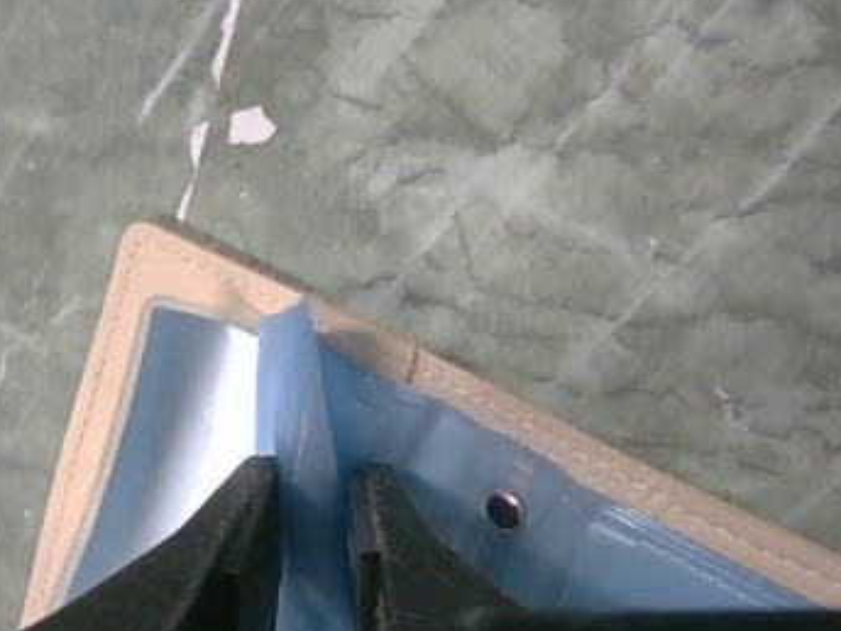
Q1. What lateral offset separates the pale-blue sheet at 294,399 from the gripper's fingertips?
A1. Left 0.3 inches.

Q2. What lateral offset separates the snap stud at 502,509 from the gripper's fingertips?
A2. Right 1.0 inches.

Q3. What's the approach distance from the fingertips to the pale-blue sheet at 294,399?
A3. Around 0.5 inches.

